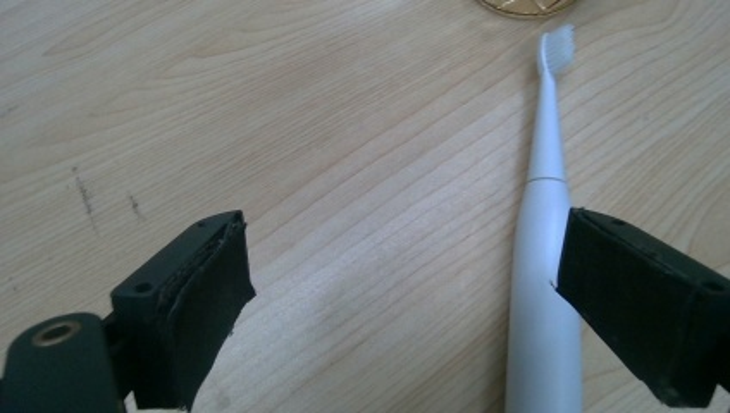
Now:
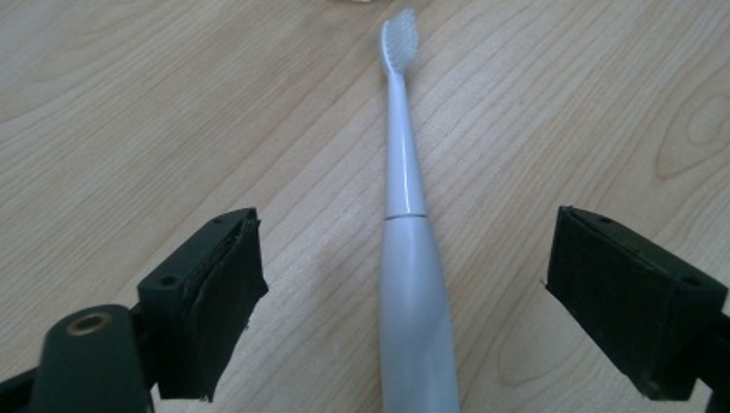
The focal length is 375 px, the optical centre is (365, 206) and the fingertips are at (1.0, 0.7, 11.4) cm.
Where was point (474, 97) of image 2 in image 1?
[604, 107]
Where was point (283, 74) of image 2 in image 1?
[446, 61]
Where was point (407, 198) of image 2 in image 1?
[551, 163]
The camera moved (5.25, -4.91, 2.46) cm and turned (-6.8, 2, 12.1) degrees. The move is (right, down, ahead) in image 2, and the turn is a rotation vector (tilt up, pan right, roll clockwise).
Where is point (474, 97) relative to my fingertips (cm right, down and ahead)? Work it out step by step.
Same point in image 1: (604, 107)
Lens distortion: small
Corrected for the turn = (604, 107) rotated by (6.8, -2, -12.1) degrees = (566, 12)
Parallax in x = 566 − 474 = 92 px
Pixels from centre = 566 − 365 = 201 px
Depth = (focal length × move right − pixels from centre × move ahead) ÷ parallax = (375 × 5.25 − 201 × 2.46) ÷ 92 = (1968.75 − 494.46) ÷ 92 = 1474.29 ÷ 92 = 16.0 cm
Right of the camera = (x − centre x) × depth ÷ focal length = (474 − 365) × 16.0 ÷ 375 = 4.7 cm
Down from the camera = (y − centre y) × depth ÷ focal length = (97 − 206) × 16.0 ÷ 375 = -4.7 cm
Offset = (right, down, depth) − fingertips = (4.7, -4.7, 16.0) − (1.0, 0.7, 11.4) = (3.7, -5.4, 4.6) cm
Is that point where the fingertips would close? no
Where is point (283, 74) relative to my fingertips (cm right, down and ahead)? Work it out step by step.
Same point in image 1: (446, 61)
Lens distortion: small
Corrected for the turn = (446, 61) rotated by (6.8, -2, -12.1) degrees = (398, -5)
Parallax in x = 398 − 283 = 115 px
Pixels from centre = 398 − 365 = 33 px
Depth = (focal length × move right − pixels from centre × move ahead) ÷ parallax = (375 × 5.25 − 33 × 2.46) ÷ 115 = (1968.75 − 81.18) ÷ 115 = 1887.57 ÷ 115 = 16.4 cm
Right of the camera = (x − centre x) × depth ÷ focal length = (283 − 365) × 16.4 ÷ 375 = -3.6 cm
Down from the camera = (y − centre y) × depth ÷ focal length = (74 − 206) × 16.4 ÷ 375 = -5.8 cm
Offset = (right, down, depth) − fingertips = (-3.6, -5.8, 16.4) − (1.0, 0.7, 11.4) = (-4.6, -6.5, 5.0) cm
Is that point where the fingertips would close? no
